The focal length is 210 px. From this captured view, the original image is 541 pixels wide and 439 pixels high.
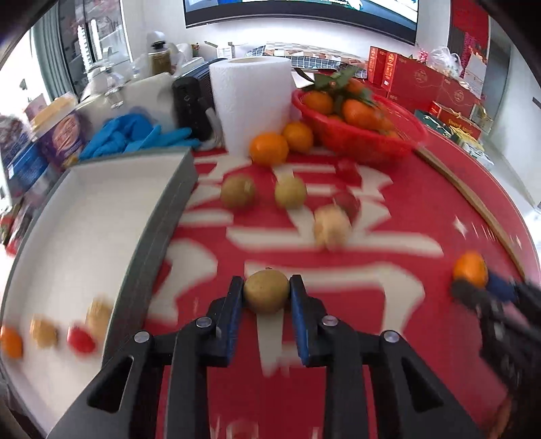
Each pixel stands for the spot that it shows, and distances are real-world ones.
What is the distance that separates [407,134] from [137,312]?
333 mm

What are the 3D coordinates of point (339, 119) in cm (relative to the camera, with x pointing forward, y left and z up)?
(18.2, -7.7, 11.5)

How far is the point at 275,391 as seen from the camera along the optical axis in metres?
0.090

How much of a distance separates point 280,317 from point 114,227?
16.4 centimetres

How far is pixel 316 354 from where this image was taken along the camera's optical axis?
0.062 metres

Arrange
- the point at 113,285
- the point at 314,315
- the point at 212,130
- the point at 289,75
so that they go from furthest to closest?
the point at 212,130, the point at 289,75, the point at 113,285, the point at 314,315

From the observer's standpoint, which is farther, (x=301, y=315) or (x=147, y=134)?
(x=147, y=134)

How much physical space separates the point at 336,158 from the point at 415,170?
109 millimetres

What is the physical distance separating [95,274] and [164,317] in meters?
0.081

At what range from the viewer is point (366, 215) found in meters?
0.159

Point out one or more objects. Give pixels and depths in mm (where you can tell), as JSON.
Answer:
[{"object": "red table", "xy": [431, 349]}, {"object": "small brown-green fruit", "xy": [266, 293], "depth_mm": 102}, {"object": "paper roll", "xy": [252, 101], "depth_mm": 161}, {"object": "white tray", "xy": [101, 216], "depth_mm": 164}]

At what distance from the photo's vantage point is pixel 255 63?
0.440 ft

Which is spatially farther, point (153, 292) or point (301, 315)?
point (153, 292)

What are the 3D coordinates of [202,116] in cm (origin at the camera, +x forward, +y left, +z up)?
(20.0, 7.1, 12.8)

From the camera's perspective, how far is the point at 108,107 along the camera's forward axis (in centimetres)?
16.9

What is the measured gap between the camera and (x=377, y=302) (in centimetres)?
11.7

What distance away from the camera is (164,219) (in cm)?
13.7

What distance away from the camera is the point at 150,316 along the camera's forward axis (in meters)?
0.115
